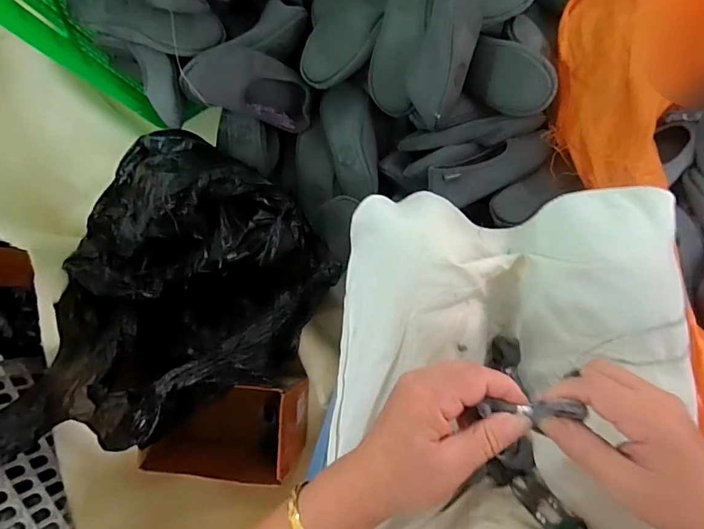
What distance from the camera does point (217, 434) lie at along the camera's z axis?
744 millimetres

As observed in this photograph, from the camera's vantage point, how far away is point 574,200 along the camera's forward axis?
0.43 m

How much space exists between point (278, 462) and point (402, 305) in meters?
0.42

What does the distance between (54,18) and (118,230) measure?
334 millimetres

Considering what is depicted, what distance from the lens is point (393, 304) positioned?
407mm

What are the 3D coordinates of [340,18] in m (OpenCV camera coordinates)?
(-0.016, -0.382, 0.665)

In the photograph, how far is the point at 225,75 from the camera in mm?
667

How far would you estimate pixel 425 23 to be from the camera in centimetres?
59.9

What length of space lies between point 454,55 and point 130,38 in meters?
0.50

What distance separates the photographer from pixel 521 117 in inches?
26.38

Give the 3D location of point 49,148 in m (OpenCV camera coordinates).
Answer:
(-0.596, -0.233, 0.916)

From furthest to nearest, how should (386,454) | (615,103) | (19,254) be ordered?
(19,254)
(615,103)
(386,454)

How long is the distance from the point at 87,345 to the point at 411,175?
0.58 m

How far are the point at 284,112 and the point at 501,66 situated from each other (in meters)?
0.38

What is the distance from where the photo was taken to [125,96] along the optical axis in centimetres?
81.0

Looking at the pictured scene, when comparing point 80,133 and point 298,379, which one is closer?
point 298,379

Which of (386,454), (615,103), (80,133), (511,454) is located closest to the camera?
(386,454)

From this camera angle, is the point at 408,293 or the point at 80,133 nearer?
the point at 408,293

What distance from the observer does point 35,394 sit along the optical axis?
2.289ft

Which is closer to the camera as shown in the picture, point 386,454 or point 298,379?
point 386,454

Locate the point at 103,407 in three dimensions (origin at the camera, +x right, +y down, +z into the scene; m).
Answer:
(-0.314, 0.180, 0.609)

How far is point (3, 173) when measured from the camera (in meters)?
0.90

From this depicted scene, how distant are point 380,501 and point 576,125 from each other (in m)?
0.59
